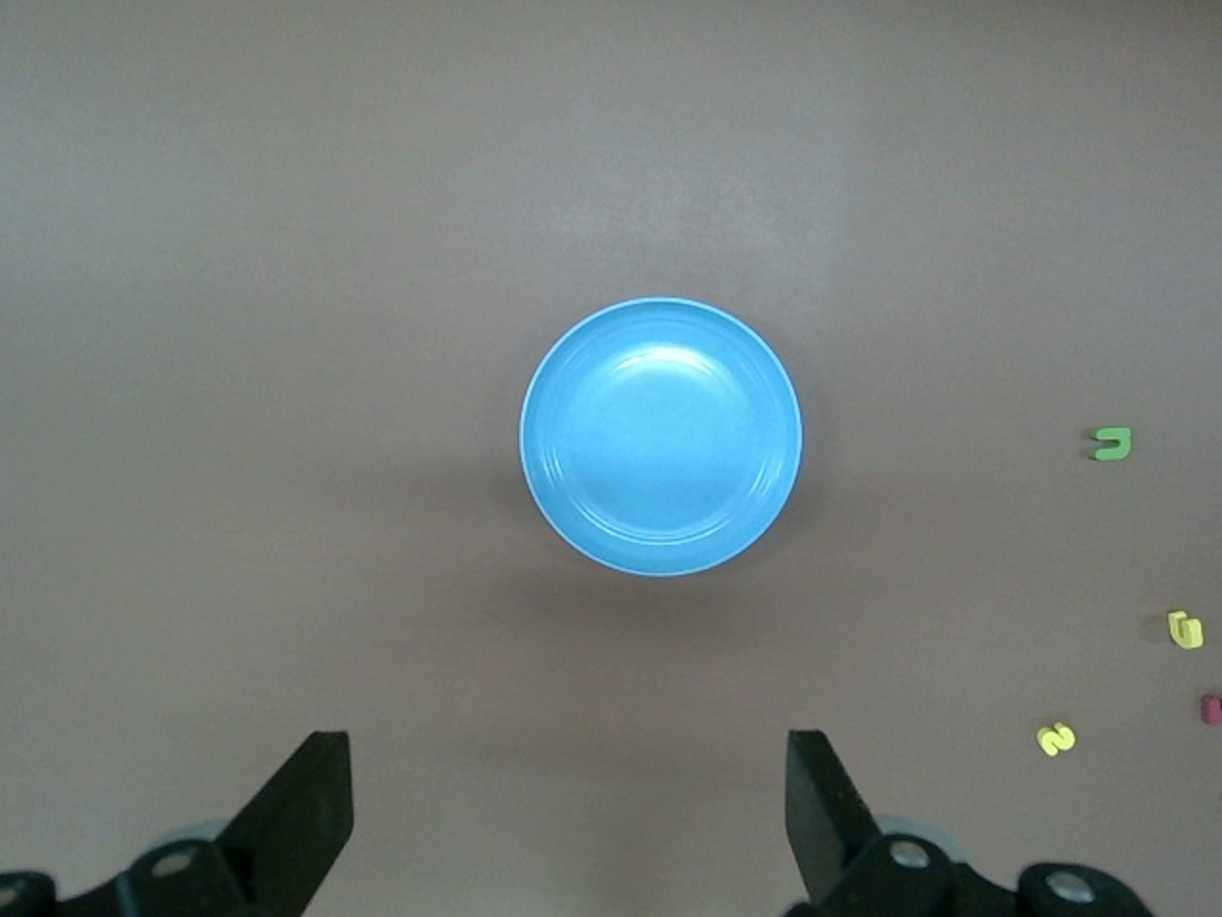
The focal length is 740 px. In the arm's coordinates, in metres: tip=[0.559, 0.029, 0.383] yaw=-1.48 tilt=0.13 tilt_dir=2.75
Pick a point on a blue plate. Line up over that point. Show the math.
Blue plate: pixel (659, 411)
Going straight down, the gripper lands at: (635, 444)
Offset right in the picture ≈ 0.018 m
Offset up in the picture ≈ 0.022 m
Picture right, in the arm's axes = (cos(yaw), sin(yaw)) = (cos(-1.48), sin(-1.48)) = (0.091, -0.996)
Picture up, in the arm's axes = (-sin(yaw), cos(yaw)) = (0.996, 0.091)
Move = offset right × picture right + offset up × picture up = 0.018 × (0.091, -0.996) + 0.022 × (0.996, 0.091) = (0.024, -0.016) m
Goal = tip + move = (0.559, 0.029) + (0.024, -0.016) = (0.583, 0.013) m
Distance to move = √(0.024² + (-0.016)²) = 0.029 m
Already lined up (within 0.02 m)? 0.029 ≥ 0.02, so no
